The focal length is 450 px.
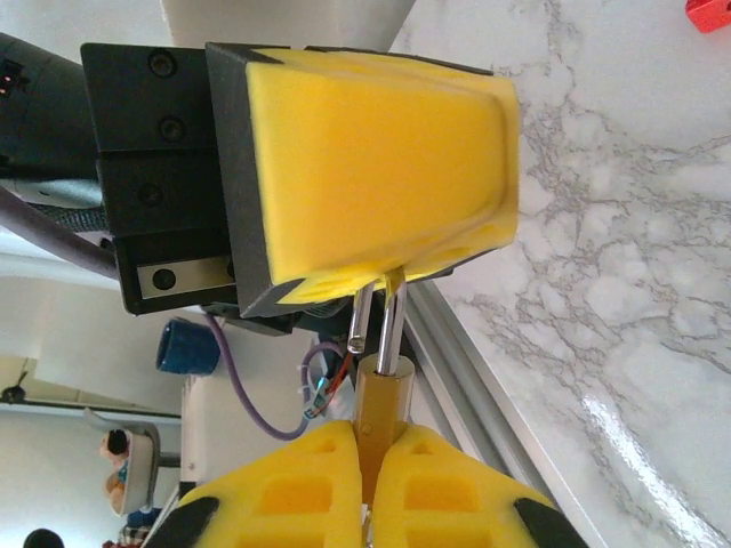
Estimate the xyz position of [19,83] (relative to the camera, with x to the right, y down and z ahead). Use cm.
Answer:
(-11.8, -6.6, 15.2)

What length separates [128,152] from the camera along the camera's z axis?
0.11m

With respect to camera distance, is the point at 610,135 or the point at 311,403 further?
the point at 311,403

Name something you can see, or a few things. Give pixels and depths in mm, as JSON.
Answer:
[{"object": "brass padlock", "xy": [387, 400], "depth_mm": 88}]

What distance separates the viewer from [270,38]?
0.54 meters

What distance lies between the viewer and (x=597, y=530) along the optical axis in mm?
207

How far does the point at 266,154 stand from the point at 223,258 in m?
0.07

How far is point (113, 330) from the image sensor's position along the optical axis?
5.601 feet

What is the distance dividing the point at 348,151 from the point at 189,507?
0.176ft

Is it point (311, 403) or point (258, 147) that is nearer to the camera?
point (258, 147)

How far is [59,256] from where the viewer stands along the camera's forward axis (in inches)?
4.51

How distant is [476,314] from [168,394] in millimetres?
2021

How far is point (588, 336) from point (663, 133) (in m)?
0.11

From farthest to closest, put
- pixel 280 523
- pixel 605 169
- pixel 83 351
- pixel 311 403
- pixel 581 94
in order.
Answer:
pixel 83 351 > pixel 311 403 > pixel 581 94 > pixel 605 169 > pixel 280 523

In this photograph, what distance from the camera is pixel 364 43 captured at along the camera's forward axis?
0.58m

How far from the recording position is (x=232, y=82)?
7.4 cm

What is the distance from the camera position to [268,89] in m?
0.06

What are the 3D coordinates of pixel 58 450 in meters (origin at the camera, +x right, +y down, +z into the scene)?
(-1.725, 0.973, 2.506)
